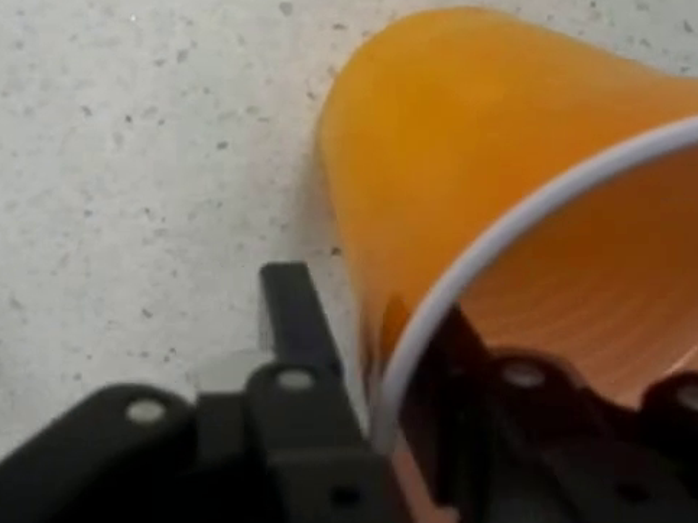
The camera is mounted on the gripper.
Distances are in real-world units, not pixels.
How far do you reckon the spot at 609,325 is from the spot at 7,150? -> Somewhere around 13.3 centimeters.
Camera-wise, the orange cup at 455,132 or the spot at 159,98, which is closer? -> That's the orange cup at 455,132.
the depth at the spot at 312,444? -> Close to 11.2 centimeters.
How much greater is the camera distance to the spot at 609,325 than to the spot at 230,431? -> About 8.8 centimeters further away.
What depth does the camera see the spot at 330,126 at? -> 23.0 centimeters.
